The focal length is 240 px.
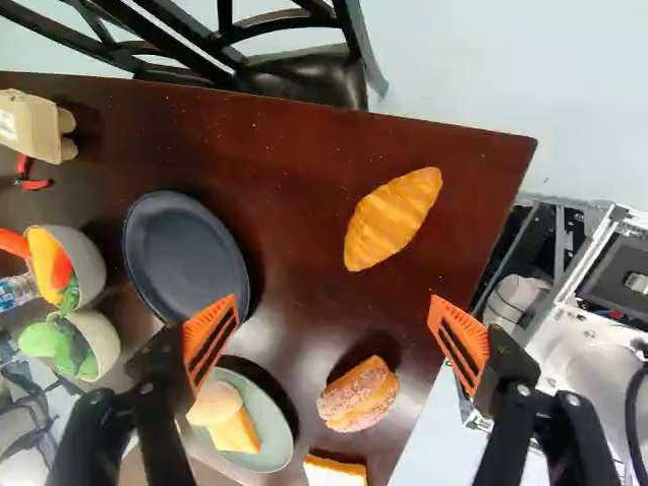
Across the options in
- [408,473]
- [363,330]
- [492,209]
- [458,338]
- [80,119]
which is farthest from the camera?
[408,473]

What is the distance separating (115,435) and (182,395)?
2.9cm

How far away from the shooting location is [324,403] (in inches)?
12.78

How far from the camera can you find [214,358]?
0.15 meters

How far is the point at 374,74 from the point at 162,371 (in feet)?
2.72

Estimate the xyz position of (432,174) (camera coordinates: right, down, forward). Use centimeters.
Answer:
(10.5, -6.6, 23.4)

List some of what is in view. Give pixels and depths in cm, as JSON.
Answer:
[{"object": "bench", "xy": [283, 152], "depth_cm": 30.6}, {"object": "croissant", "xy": [392, 219], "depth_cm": 24.1}, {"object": "empty plate", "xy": [186, 253], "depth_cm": 39.8}, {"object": "green plate", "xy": [268, 417], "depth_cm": 43.4}, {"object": "sugared roll", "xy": [359, 396], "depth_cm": 29.4}]

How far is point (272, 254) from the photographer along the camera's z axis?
349 mm

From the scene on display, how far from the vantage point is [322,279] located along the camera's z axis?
13.05 inches

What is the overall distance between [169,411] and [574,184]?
1112 millimetres

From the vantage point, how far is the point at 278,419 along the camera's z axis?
0.42 m

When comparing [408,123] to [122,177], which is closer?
[408,123]

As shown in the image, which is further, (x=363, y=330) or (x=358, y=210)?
(x=363, y=330)

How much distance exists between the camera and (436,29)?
30.33 inches

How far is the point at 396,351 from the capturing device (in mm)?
321

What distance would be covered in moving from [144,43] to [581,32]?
120.3cm

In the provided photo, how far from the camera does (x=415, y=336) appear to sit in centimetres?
30.6

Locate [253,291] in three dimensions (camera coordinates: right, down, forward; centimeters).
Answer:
(-10.8, 7.5, 37.8)
